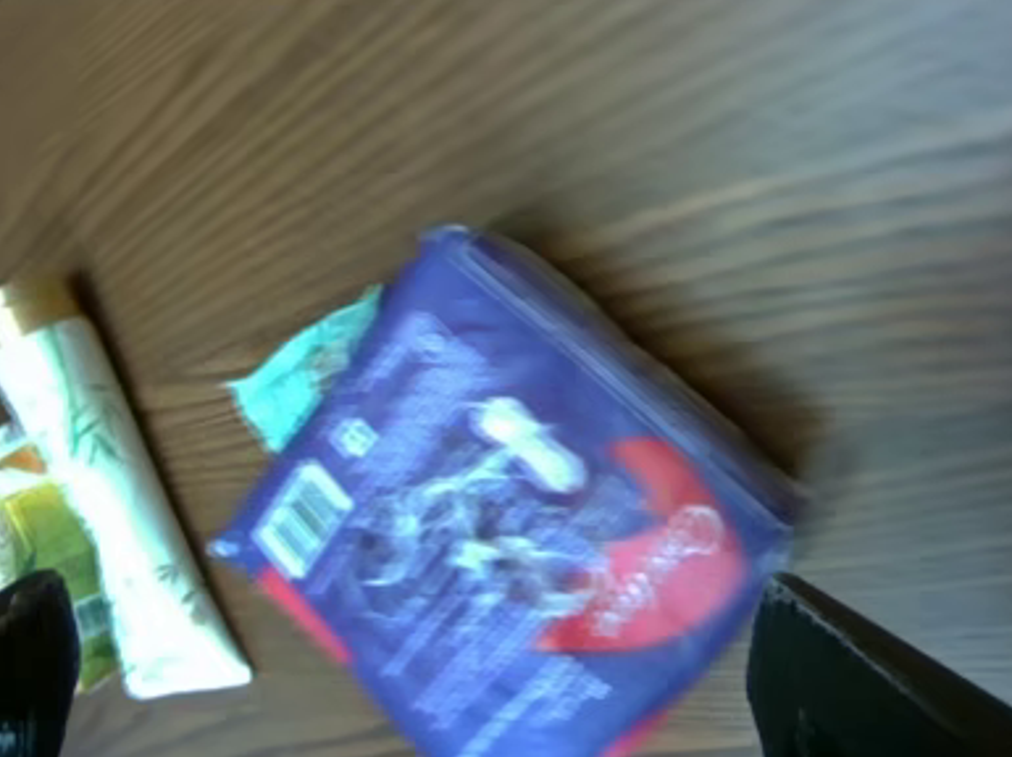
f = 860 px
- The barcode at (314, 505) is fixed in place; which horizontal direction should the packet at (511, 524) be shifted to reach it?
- left
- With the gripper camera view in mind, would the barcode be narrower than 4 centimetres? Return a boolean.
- true
